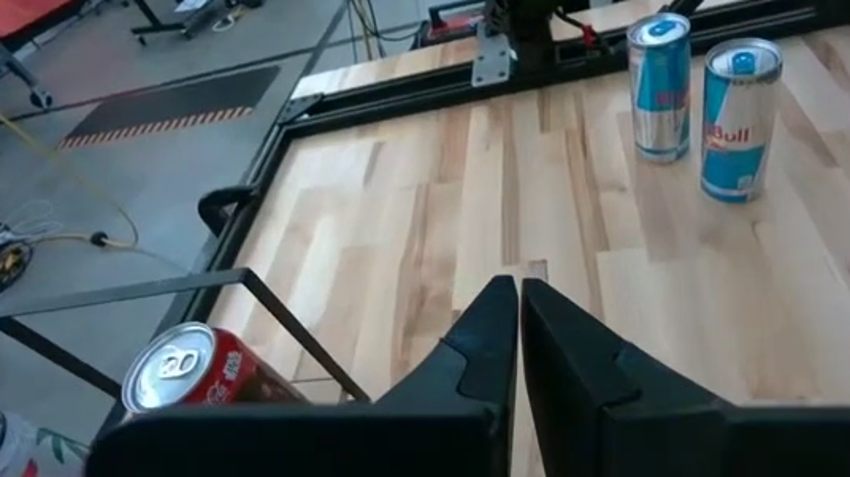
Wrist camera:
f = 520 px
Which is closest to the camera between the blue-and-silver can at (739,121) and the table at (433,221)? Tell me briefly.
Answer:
Should be the blue-and-silver can.
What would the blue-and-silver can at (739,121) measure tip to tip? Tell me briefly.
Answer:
About 0.139 m.
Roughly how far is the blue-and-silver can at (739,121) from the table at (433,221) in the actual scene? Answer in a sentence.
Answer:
It comes to 0.302 m.
